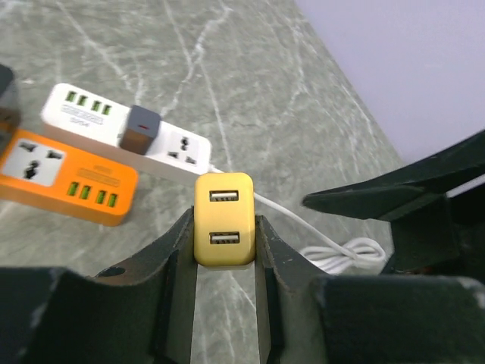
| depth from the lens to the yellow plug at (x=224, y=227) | 12 cm |
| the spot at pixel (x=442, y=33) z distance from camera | 54 cm |
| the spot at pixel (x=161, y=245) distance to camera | 10 cm |
